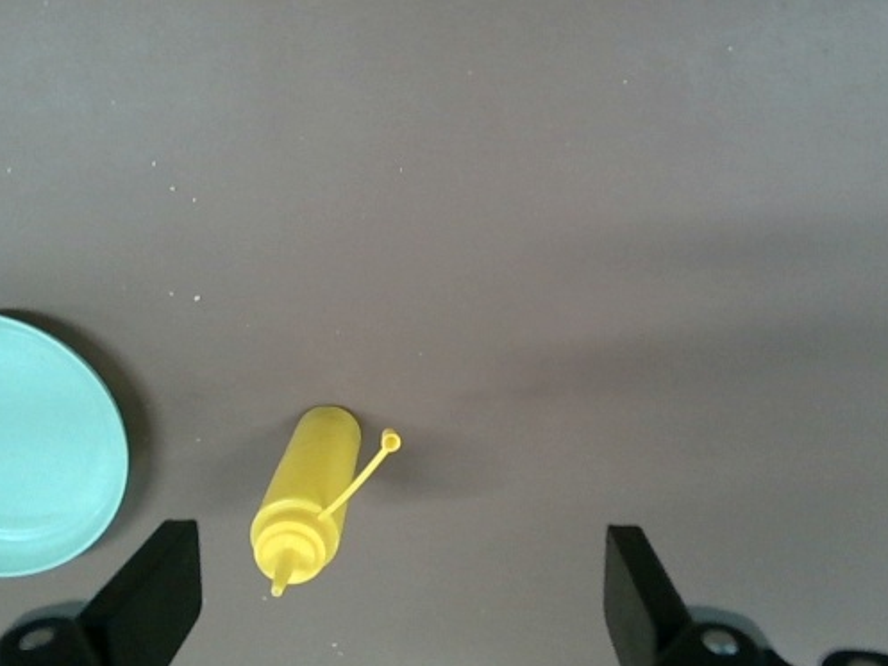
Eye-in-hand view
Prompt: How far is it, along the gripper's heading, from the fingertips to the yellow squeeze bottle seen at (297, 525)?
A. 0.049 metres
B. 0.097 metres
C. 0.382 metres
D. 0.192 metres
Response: D

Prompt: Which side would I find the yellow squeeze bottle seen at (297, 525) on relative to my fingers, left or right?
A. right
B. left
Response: B

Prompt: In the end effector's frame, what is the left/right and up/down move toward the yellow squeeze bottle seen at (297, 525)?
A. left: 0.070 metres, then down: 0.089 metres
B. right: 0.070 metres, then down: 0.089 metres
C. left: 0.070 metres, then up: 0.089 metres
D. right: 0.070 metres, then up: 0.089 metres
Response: A

